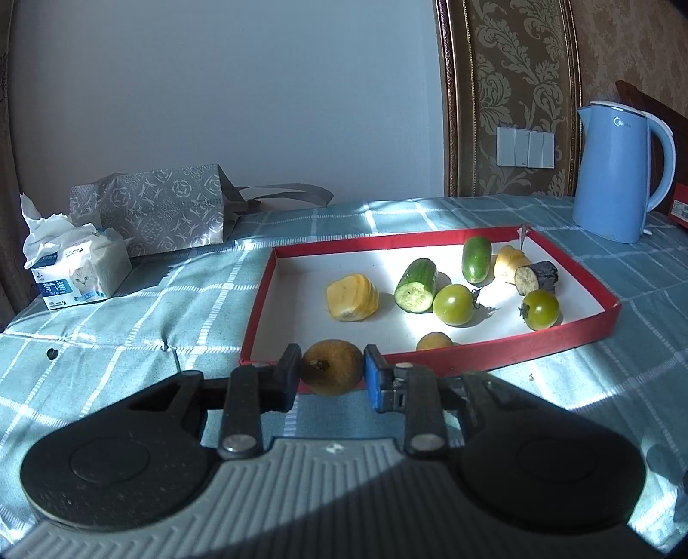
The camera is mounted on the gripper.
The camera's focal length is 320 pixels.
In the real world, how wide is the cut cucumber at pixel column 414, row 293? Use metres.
0.031 m
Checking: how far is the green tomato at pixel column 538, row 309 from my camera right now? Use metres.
0.220 m
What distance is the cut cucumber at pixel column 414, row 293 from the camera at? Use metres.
0.262 m
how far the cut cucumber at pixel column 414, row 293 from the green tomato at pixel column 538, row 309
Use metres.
0.108 m
